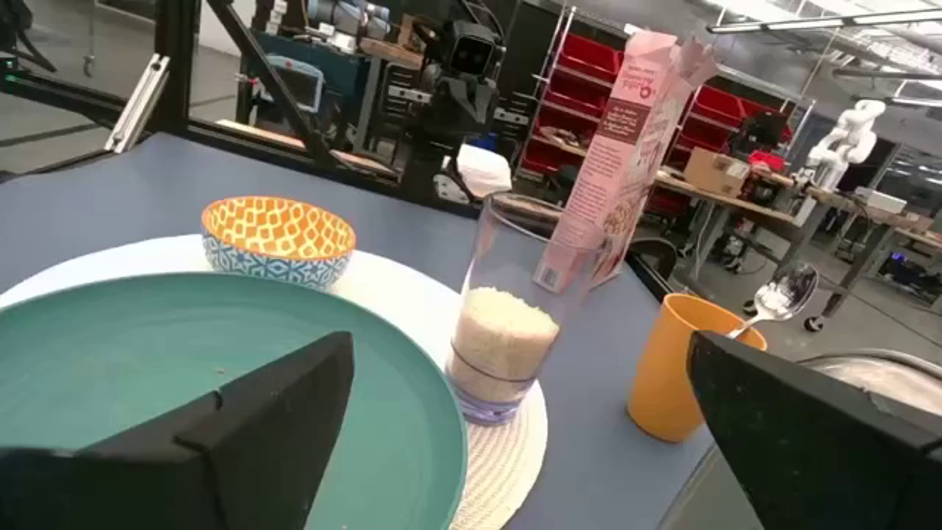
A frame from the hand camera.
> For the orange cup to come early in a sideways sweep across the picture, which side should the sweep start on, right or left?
right
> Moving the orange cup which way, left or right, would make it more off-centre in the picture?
right
